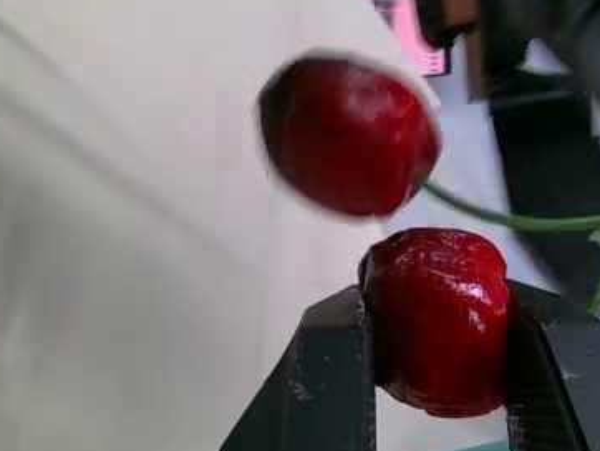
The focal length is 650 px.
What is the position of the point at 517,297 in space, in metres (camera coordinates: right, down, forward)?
(0.030, 0.010, 0.085)

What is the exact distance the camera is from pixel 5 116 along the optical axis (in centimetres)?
29.2

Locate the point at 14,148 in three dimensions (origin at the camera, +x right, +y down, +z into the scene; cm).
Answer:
(-12.0, -3.2, 29.1)

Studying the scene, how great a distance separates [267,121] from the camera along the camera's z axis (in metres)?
0.107

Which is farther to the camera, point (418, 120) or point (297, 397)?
point (418, 120)

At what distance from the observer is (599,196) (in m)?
0.137

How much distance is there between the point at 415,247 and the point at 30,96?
0.850 feet

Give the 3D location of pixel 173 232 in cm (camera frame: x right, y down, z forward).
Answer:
(-6.6, 0.4, 35.2)

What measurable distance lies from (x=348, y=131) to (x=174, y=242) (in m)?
0.264

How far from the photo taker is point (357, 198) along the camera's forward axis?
0.103 meters

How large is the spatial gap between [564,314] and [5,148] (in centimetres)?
26.4

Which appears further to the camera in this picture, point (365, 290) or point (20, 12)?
point (20, 12)

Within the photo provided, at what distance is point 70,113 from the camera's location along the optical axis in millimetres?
321

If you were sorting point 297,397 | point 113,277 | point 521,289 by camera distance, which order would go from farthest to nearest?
point 113,277 → point 521,289 → point 297,397

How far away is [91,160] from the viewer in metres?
0.324

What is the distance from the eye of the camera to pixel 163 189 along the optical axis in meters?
0.356

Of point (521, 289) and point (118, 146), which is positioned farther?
point (118, 146)

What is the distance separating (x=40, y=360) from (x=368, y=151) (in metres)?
0.213

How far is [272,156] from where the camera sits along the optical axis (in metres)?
0.109

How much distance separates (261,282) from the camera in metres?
0.401

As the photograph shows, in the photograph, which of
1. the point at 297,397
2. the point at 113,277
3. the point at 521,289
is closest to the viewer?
the point at 297,397
